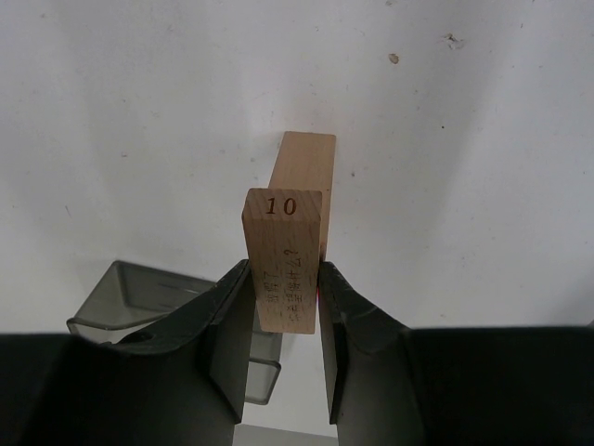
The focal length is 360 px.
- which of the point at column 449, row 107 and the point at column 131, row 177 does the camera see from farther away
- the point at column 131, row 177
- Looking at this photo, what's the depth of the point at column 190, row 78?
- 19.3 centimeters
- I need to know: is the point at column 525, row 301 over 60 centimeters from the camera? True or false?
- false
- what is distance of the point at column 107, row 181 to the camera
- 24.9 centimeters
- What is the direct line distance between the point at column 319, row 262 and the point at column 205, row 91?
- 12.1 centimeters
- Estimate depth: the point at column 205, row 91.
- 19.7 centimeters
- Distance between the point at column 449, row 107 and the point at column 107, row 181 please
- 22.2 centimeters
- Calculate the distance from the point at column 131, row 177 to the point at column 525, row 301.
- 30.9 centimeters
